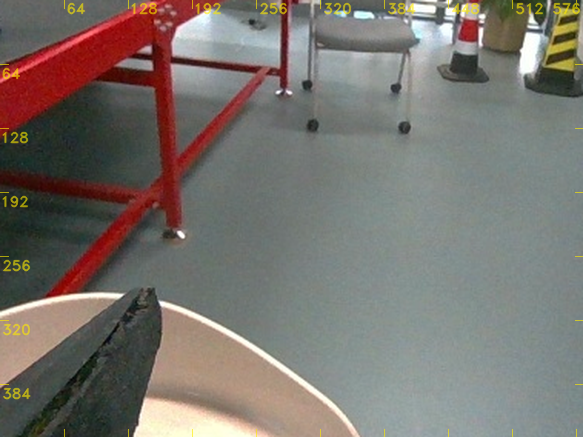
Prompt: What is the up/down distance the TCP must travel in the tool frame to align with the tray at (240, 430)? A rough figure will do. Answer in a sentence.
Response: The gripper-frame vertical offset from the gripper line to the tray at (240, 430) comes out to 7 inches down.

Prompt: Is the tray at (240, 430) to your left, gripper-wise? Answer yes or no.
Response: yes

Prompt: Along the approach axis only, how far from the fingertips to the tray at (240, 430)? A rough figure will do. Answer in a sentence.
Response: Along the gripper's pointing direction, the tray at (240, 430) lies ahead of the fingertips by 4 inches.

